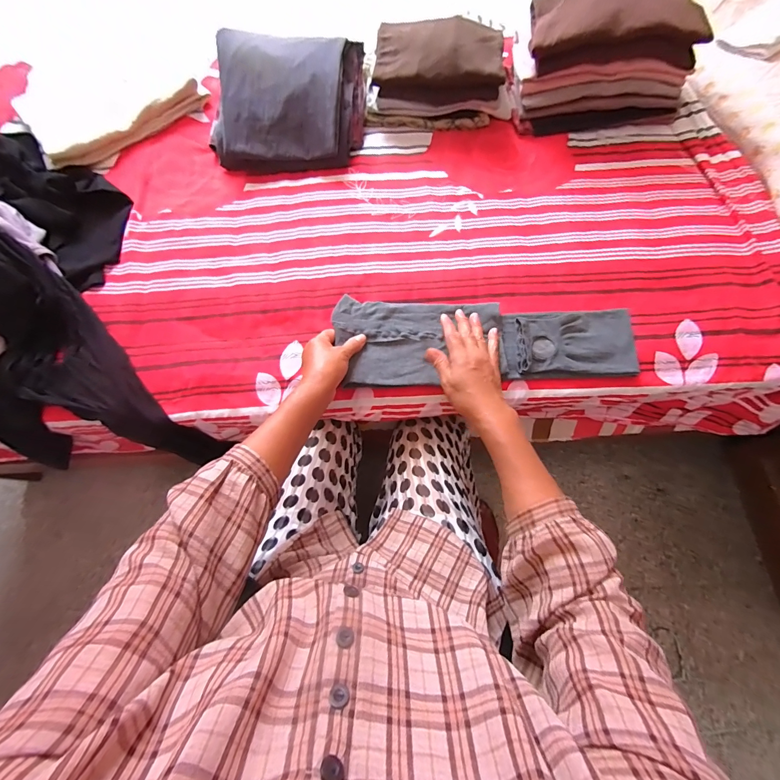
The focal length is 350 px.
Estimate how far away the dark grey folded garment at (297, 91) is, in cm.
64.2
